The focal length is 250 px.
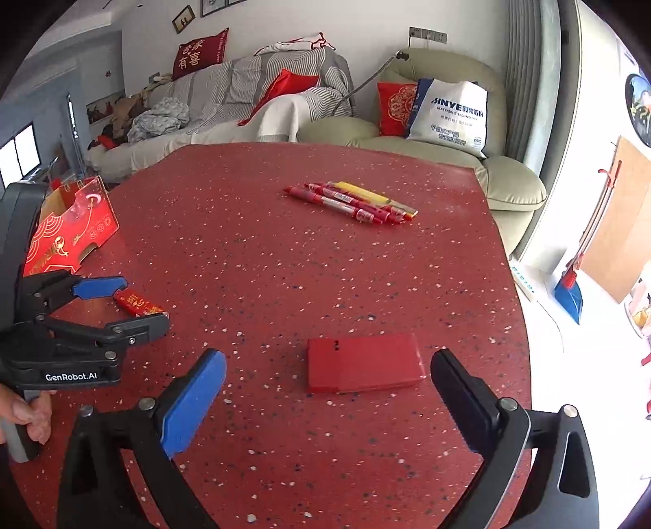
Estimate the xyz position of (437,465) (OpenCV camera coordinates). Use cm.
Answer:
(6.0, 10.2, 9.9)

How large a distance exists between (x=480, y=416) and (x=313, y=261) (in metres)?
0.177

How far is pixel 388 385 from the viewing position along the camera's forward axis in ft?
0.428

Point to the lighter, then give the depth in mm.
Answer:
(138, 304), 165 mm

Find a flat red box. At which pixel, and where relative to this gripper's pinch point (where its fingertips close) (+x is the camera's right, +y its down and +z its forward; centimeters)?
[362, 362], offset (1.9, 1.2, 0.9)

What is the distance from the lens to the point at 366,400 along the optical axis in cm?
13.1

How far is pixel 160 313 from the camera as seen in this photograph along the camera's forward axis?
0.153 meters

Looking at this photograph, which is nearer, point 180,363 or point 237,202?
point 180,363

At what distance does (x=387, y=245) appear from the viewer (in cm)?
23.3

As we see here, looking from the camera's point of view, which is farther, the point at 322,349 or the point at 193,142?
the point at 193,142

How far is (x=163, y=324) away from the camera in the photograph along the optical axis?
0.154m

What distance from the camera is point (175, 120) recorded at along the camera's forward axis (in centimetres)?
138.1

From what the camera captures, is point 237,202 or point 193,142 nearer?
point 237,202

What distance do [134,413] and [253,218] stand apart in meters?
0.243

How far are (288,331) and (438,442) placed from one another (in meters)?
0.120

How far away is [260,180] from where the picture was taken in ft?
1.138

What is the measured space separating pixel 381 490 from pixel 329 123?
108.9cm

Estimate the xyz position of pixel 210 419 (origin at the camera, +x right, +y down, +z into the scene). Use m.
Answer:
(-0.069, 0.083, 0.119)

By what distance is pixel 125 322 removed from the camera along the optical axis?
12.1 cm
